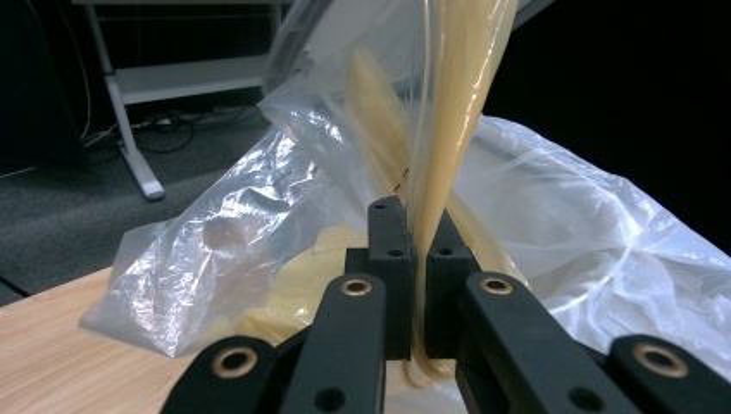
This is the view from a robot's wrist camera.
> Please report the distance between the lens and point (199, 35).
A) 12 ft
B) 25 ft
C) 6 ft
C
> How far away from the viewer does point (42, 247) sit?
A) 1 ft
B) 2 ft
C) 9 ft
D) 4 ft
D
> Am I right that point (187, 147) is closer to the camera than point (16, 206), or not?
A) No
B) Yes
A
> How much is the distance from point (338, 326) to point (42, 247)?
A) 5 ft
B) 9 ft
A
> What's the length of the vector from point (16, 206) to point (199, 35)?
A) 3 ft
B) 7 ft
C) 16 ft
A
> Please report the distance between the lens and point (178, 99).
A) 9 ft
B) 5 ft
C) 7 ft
C
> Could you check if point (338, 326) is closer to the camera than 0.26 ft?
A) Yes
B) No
A
